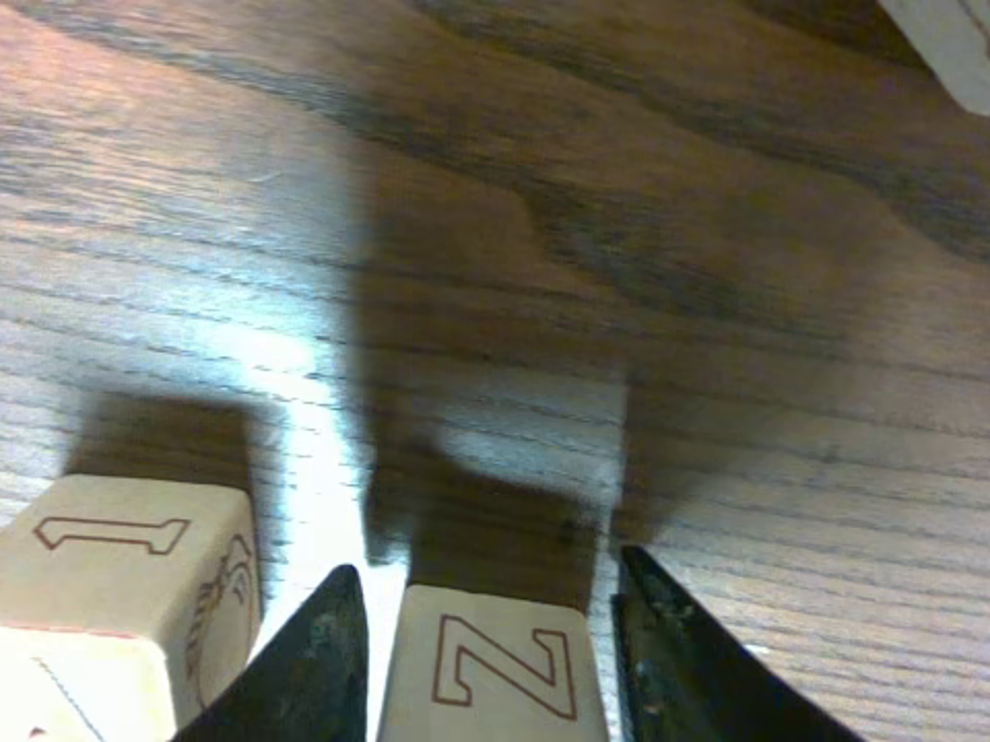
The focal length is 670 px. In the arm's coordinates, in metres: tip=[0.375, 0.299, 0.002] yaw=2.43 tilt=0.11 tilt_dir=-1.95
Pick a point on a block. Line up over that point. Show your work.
Block: at (493, 668)
Spot straight below the gripper: (470, 613)
Gap right in the image: about 0.003 m
Gap up in the image: about -0.001 m
Image right, in the arm's axes = (cos(yaw), sin(yaw)) = (cos(2.43), sin(2.43)) = (-0.757, 0.653)
Image up, in the arm's axes = (-sin(yaw), cos(yaw)) = (-0.653, -0.757)
Move = gap right * image right + gap up * image up = 0.003 * (-0.757, 0.653) + (-0.001) * (-0.653, -0.757) = (-0.002, 0.003) m
Target = tip + move = (0.375, 0.299) + (-0.002, 0.003) = (0.373, 0.302) m
Length of the move = sqrt((-0.002)^2 + 0.003^2) = 0.004 m
Lined up before the move (within 0.02 m)? 0.004 < 0.02, so yes
